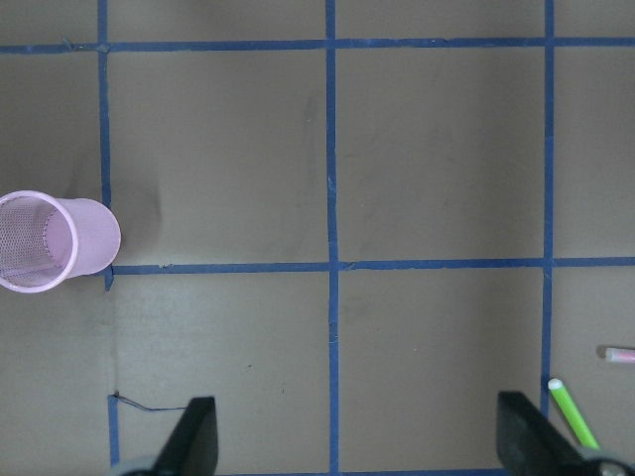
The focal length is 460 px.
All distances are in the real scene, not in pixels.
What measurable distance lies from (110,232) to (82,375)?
6.64 inches

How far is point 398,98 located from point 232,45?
186 mm

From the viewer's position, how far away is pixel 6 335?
19.87 inches

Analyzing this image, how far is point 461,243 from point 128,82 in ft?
1.308

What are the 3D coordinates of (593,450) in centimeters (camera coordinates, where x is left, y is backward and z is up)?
(-30.3, -50.7, -23.5)

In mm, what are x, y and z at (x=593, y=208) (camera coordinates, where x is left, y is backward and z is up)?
(-302, -507, 32)

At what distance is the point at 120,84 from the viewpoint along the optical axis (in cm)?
49.1

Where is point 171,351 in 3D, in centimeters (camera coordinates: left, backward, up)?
(16.3, -50.9, -12.5)

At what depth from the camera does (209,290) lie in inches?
19.89

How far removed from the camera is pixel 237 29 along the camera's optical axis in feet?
1.607

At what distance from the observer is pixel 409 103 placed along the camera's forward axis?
0.497 m

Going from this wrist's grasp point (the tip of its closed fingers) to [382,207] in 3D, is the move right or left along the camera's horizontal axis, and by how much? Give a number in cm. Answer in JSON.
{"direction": "right", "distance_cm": 5.7}

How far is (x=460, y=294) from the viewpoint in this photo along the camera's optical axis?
510mm

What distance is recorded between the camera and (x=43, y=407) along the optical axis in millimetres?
510

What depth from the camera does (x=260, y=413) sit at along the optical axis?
514mm

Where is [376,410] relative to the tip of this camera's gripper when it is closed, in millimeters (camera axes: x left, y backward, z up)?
(-52, -356, -135)

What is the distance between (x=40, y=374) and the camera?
50.8 centimetres

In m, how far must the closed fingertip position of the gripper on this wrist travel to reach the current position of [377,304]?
0.353

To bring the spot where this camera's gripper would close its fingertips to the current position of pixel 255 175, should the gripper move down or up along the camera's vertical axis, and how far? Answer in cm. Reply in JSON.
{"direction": "up", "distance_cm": 12.6}

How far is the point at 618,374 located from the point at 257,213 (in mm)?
444

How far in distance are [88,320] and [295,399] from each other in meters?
0.243

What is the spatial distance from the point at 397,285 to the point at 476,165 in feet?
0.514
